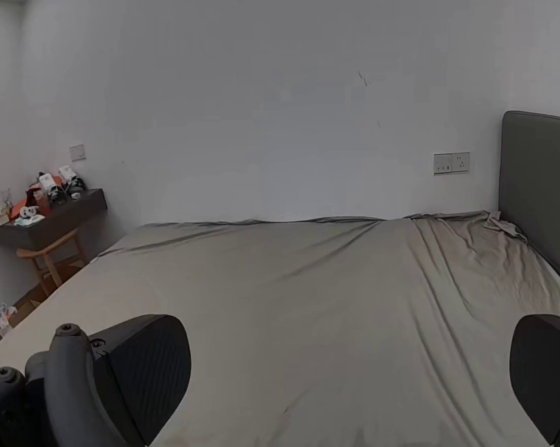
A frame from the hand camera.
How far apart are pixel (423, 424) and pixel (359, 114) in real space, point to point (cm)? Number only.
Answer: 113.0
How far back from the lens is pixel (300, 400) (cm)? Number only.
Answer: 55.9
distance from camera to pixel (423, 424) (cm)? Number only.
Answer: 43.0
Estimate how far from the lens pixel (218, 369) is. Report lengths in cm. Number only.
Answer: 67.0
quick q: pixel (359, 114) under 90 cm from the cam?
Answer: Nope.
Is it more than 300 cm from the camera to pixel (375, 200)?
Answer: Nope.
